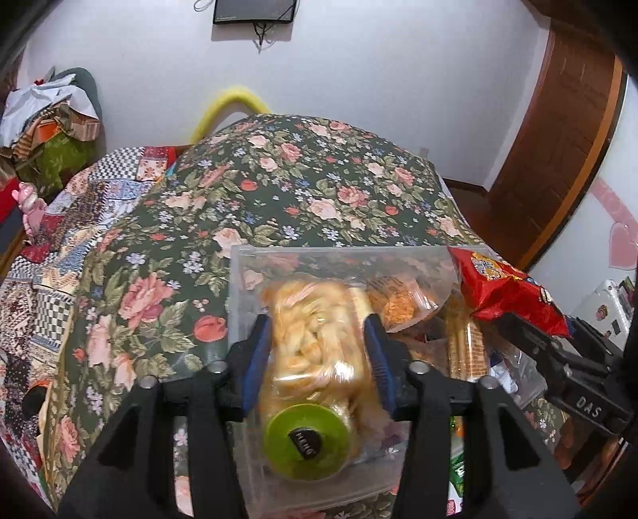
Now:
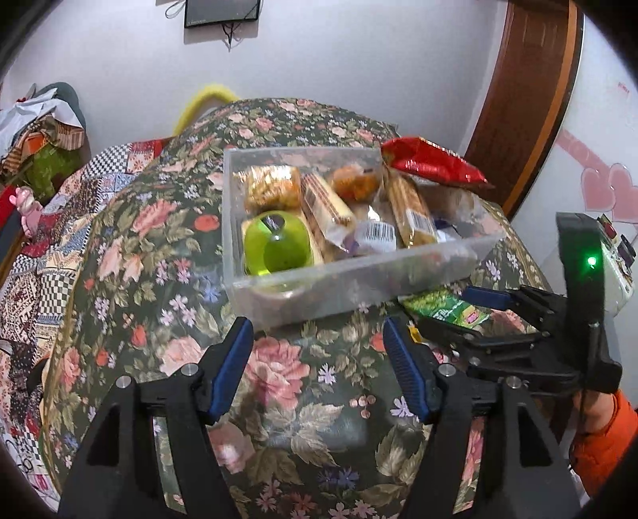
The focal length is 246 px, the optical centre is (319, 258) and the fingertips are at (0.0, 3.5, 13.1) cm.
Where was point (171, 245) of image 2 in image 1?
[167, 358]
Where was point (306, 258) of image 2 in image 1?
[340, 463]
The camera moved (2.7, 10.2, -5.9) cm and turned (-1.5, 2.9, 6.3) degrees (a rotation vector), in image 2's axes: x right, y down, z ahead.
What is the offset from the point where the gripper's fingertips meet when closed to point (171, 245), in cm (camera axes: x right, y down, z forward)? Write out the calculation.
Same point in image 1: (167, 358)
Lens distortion: too large to triangulate
Depth ≈ 21.2 cm
Right of the camera ≈ -14.7 cm
Down from the camera ≈ -1.2 cm
From the fingertips = (right, down, depth) - fingertips = (-14.7, -1.2, 21.2) - (0.0, 3.5, 13.1) = (-14.7, -4.7, 8.1) cm
Between the fingers? no
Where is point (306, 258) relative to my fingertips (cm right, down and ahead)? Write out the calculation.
Same point in image 1: (340, 463)
Lens distortion: too large to triangulate
Depth ≈ 16.1 cm
Right of the camera = (x - centre x) · depth / focal length = (306 - 319) · 16.1 / 246 = -0.9 cm
Down from the camera = (y - centre y) · depth / focal length = (258 - 258) · 16.1 / 246 = 0.0 cm
From the fingertips = (right, down, depth) - fingertips = (-0.9, 0.0, 16.1) - (0.0, 3.5, 13.1) = (-0.9, -3.5, 3.0) cm
Between the fingers? no
